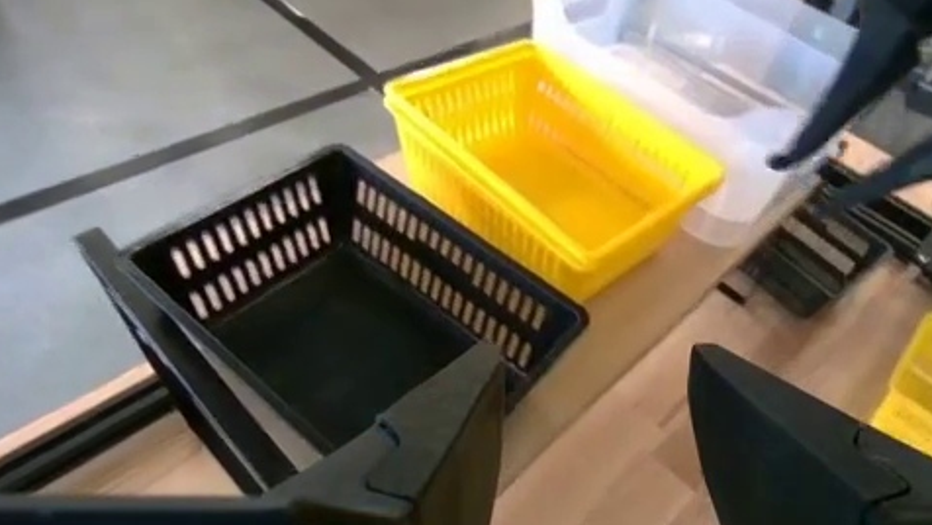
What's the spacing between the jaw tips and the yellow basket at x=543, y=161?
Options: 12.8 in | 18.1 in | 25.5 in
12.8 in
